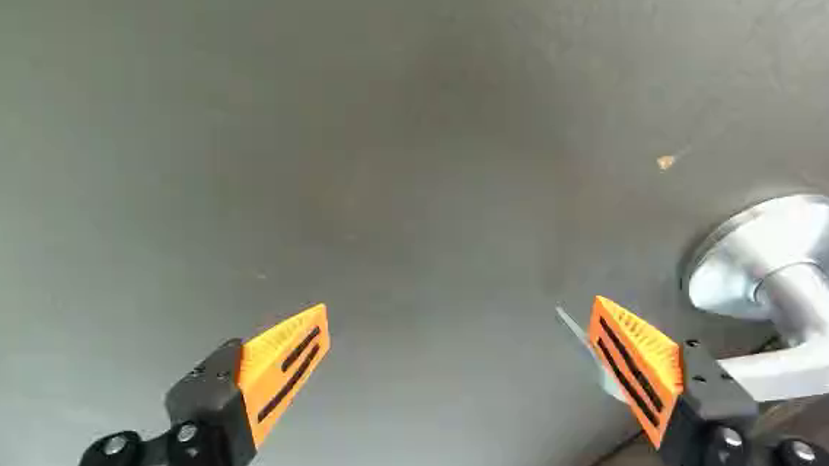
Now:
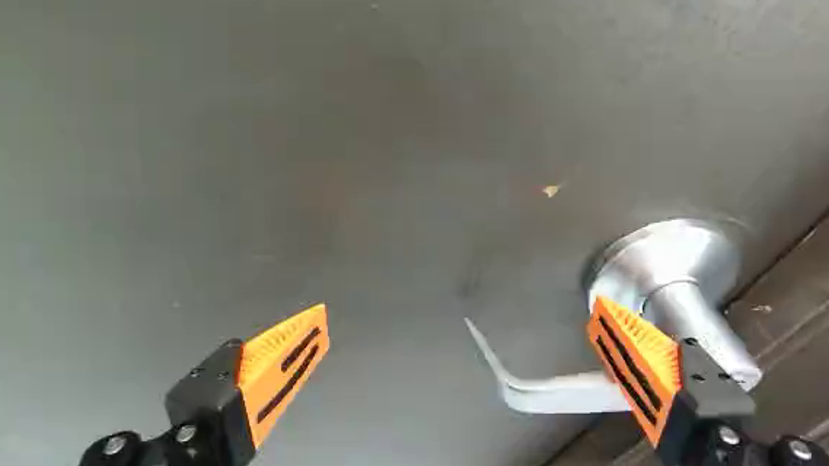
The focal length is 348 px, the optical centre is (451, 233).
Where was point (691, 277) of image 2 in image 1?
[810, 258]
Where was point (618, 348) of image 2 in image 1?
on the gripper
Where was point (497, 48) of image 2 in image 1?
[627, 3]
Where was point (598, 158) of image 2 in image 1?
[722, 128]
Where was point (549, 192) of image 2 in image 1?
[663, 165]
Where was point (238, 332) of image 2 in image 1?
hidden
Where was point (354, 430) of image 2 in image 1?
[419, 414]
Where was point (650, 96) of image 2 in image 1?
[791, 57]
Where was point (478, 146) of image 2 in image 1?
[590, 117]
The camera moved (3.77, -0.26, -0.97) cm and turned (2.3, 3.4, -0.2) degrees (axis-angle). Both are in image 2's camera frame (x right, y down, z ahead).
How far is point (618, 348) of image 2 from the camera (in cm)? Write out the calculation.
In image 1: it moves with the camera, so can't triangulate
Estimated depth ≈ 15.4 cm
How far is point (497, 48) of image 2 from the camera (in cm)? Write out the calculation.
In image 1: (627, 3)
Lens distortion: small
Without the rotation = (627, 3) rotated by (-2.3, -3.4, 0.2) degrees = (599, 29)
Disparity in x = 599 - 497 = 102 px
Pixels from centre = 599 - 451 = 148 px
Depth = (focal length × move right - pixels from centre × move ahead) / disparity = (348 × 3.77 - 148 × (-0.97)) / 102 = (1311.96 - (-143.56)) / 102 = 1455.52 / 102 = 14.3 cm
